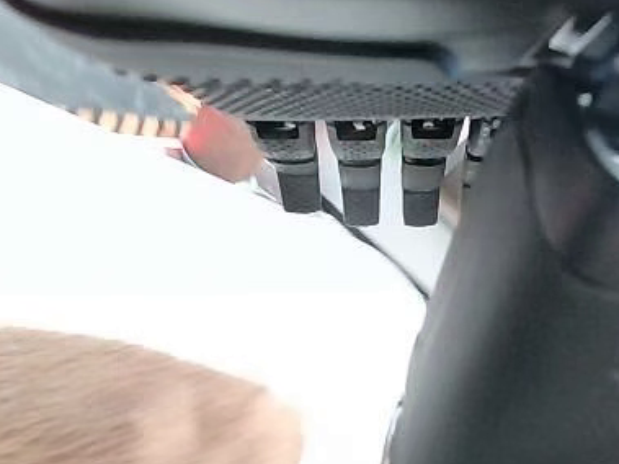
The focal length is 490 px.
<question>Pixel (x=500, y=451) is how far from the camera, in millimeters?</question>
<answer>The depth is 64 millimeters.</answer>
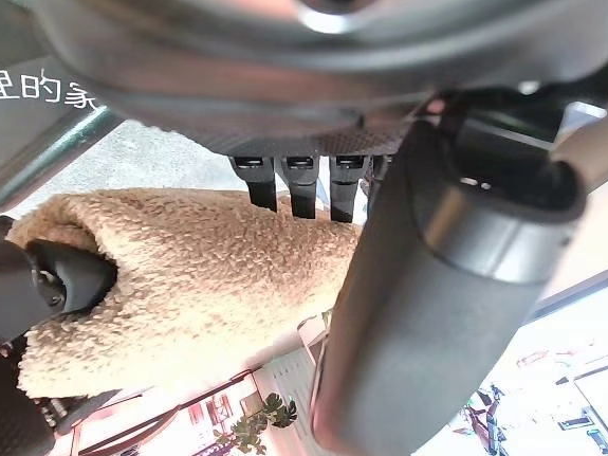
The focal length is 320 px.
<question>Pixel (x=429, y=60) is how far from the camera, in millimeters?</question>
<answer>The depth is 45 millimeters.</answer>
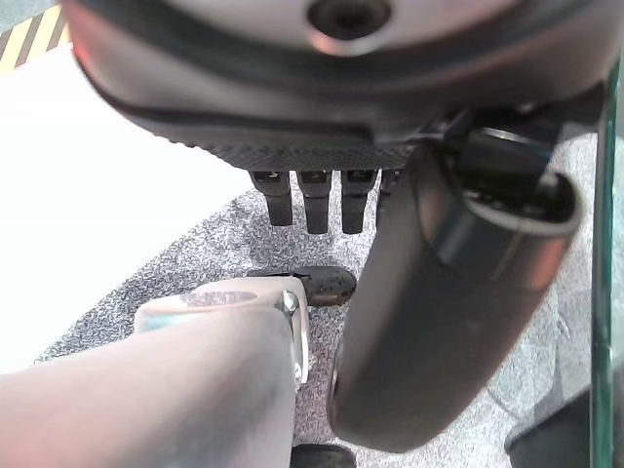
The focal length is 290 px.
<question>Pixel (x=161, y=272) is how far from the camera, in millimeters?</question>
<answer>The depth is 459 millimeters.</answer>
